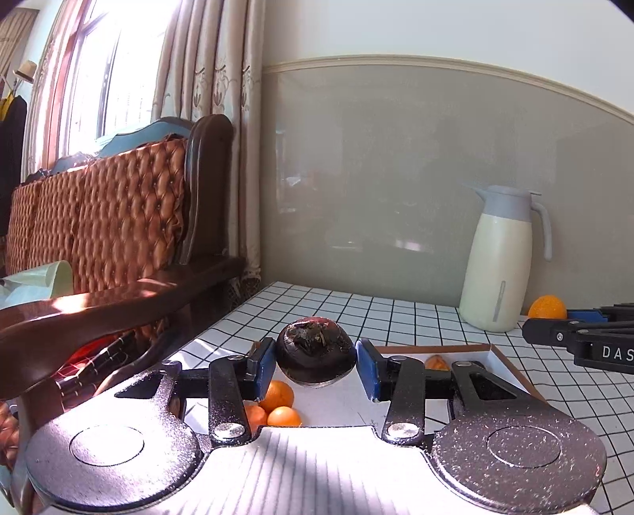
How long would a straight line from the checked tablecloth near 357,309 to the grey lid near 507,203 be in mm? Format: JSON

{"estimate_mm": 354}

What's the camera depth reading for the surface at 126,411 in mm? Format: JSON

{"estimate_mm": 60}

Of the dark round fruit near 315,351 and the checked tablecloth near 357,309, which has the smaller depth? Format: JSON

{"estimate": "dark round fruit"}

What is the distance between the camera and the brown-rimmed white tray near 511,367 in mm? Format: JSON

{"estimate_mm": 306}

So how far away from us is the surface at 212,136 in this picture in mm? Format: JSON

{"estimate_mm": 567}

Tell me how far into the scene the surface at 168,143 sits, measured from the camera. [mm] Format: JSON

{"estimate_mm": 574}

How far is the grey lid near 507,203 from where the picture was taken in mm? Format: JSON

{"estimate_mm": 436}

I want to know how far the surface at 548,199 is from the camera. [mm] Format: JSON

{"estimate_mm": 502}

